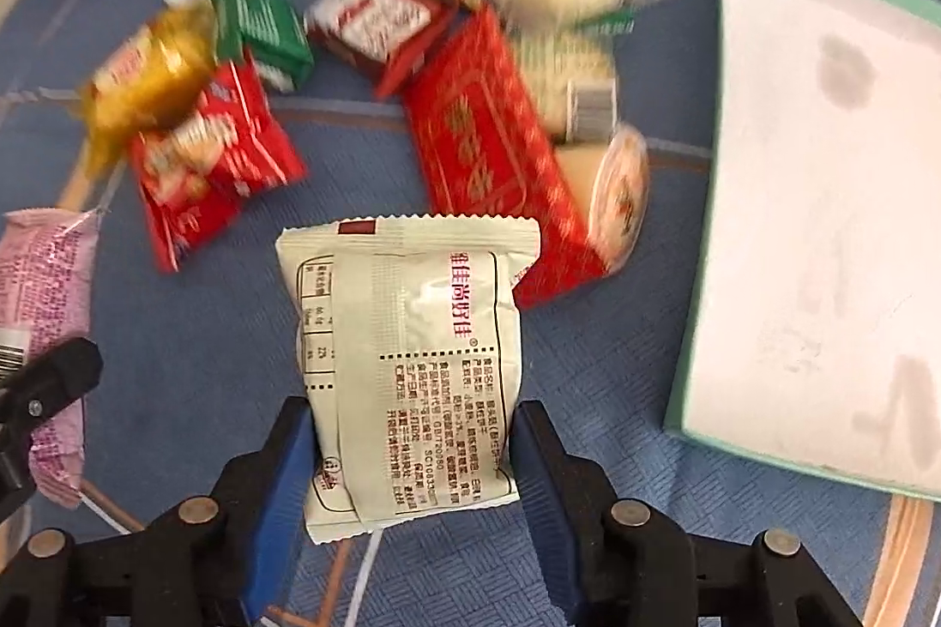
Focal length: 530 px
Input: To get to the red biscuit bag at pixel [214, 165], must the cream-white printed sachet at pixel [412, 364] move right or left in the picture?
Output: left
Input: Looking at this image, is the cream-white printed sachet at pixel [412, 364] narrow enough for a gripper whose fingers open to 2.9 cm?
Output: nope
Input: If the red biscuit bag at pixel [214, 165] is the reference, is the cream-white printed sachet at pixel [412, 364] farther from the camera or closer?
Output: closer
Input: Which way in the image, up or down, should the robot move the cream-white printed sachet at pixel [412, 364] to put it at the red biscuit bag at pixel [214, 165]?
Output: up
